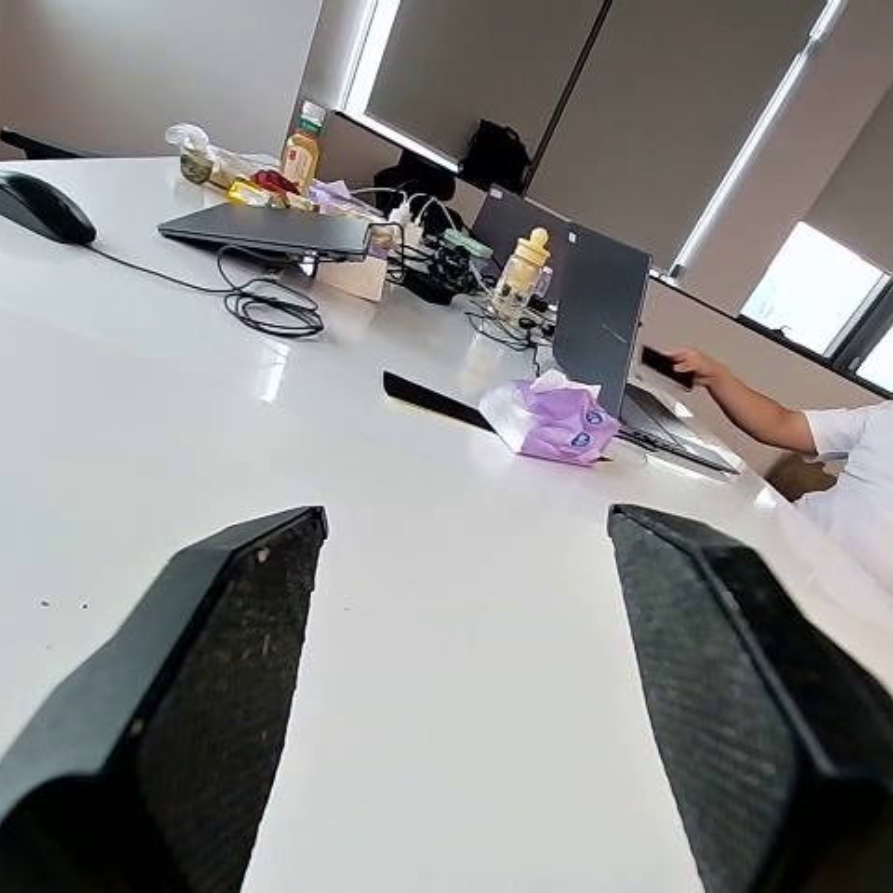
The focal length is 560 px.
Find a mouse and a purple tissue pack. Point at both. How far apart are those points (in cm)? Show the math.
Mouse: pixel (34, 207), depth ≈ 50.8 cm
Purple tissue pack: pixel (557, 419), depth ≈ 58.0 cm
Difference across the image ≈ 51.8 cm
Depth difference = 58.0 - 50.8 = 7.2 cm
Distance = √(difference across the image² + depth difference²) = √(51.8² + 7.2²) = 52.3 cm
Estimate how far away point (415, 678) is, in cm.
26.8
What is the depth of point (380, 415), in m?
0.505
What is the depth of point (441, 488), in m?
0.441
